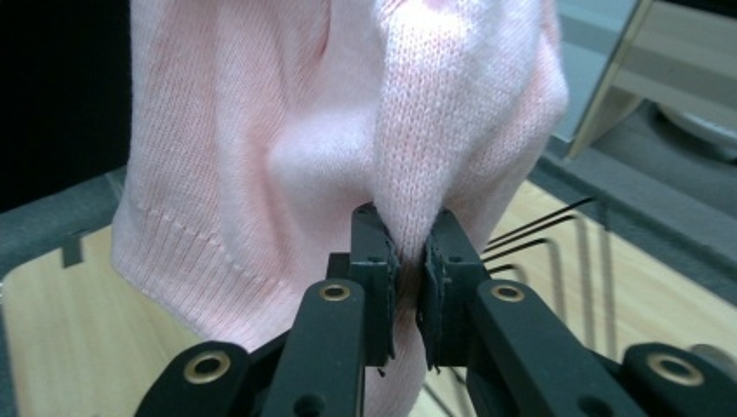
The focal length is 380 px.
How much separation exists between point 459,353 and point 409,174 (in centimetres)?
4.2

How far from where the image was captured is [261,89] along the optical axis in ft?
0.481

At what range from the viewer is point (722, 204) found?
128.6 centimetres

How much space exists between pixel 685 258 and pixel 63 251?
1.505 metres

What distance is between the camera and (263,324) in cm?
17.5

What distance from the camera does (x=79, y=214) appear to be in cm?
131.4

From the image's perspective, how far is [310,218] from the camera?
0.479ft

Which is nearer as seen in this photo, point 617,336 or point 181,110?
point 181,110

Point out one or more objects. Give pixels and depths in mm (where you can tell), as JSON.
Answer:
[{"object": "bench", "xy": [79, 346], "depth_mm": 371}, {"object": "black wire rack", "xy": [537, 235]}, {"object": "pink knitted beanie", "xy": [287, 148]}]

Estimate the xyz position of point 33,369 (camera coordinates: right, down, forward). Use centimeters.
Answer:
(-31.7, 15.3, 35.7)

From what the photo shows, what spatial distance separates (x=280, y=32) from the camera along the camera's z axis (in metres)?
0.137

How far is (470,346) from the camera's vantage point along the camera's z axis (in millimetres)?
77

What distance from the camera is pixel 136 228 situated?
0.569 feet

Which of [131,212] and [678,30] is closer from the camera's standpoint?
[131,212]

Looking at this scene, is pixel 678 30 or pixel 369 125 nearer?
pixel 369 125

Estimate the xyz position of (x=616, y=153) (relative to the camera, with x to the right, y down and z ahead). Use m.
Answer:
(0.980, -0.215, 1.480)

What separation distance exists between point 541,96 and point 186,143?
135 mm

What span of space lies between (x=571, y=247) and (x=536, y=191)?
0.096 meters
